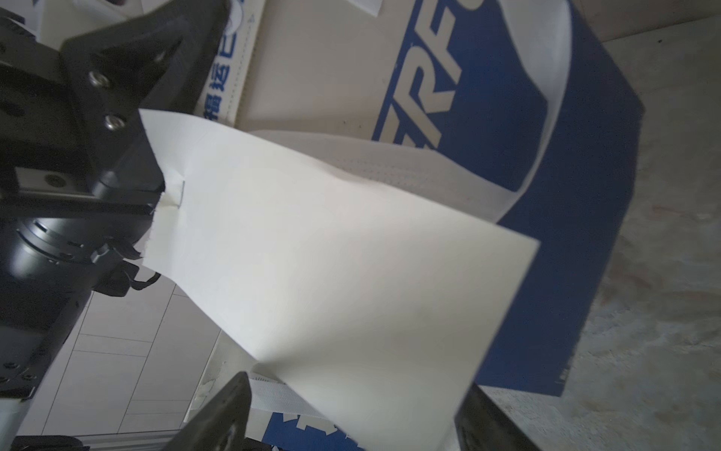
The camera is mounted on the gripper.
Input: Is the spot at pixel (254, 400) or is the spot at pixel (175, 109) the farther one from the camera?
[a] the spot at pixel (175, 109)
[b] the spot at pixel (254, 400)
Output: [b] the spot at pixel (254, 400)
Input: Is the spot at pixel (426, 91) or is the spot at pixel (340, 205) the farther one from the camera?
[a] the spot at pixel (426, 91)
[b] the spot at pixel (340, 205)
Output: [a] the spot at pixel (426, 91)
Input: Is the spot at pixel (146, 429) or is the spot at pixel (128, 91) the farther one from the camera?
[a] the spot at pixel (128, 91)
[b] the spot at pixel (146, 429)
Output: [b] the spot at pixel (146, 429)
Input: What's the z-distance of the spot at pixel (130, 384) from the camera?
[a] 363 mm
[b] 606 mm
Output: [b] 606 mm
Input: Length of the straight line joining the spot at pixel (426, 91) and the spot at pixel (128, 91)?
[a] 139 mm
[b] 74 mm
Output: [a] 139 mm
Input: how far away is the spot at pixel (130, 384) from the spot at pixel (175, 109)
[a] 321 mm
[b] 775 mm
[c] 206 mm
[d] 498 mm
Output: [b] 775 mm
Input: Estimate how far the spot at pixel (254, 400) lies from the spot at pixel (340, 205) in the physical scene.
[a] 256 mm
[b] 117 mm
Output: [a] 256 mm
